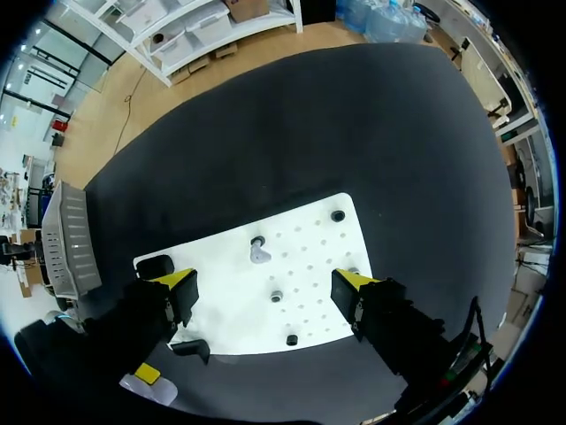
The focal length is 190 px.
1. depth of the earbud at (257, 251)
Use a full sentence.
The estimated depth of the earbud at (257, 251) from the camera is 152mm.
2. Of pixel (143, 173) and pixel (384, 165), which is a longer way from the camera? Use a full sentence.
From the camera's viewpoint, the farther of pixel (143, 173) and pixel (384, 165) is pixel (143, 173).
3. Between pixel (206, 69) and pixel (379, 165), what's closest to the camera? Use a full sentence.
Of pixel (206, 69) and pixel (379, 165), the camera is closer to pixel (379, 165).
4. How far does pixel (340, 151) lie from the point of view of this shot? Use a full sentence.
Pixel (340, 151) sits 181mm from the camera.
